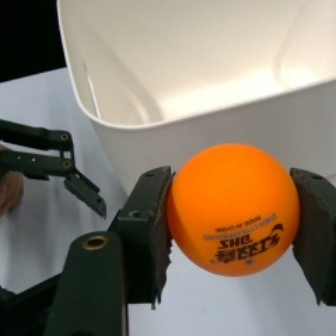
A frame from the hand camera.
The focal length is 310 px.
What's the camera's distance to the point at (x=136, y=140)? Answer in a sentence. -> That's 16.1 cm.
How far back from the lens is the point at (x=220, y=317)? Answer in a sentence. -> I'd estimate 23.2 cm.
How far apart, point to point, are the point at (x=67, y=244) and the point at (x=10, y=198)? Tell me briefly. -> About 6.4 cm, straight-line.
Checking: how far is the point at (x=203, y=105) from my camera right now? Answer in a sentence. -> I'd estimate 35.8 cm.
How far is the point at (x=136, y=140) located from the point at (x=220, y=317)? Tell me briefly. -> Estimated: 15.9 cm.
